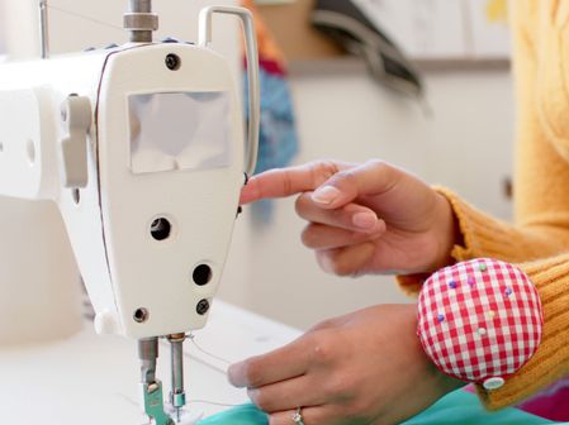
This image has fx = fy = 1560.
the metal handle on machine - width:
4.4 cm
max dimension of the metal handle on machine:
12.0 cm
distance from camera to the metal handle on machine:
111.3 cm
